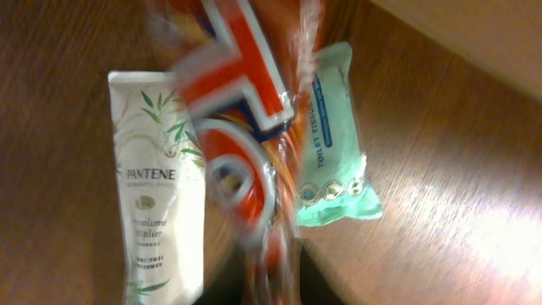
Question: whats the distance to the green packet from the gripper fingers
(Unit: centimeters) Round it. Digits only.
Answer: 8

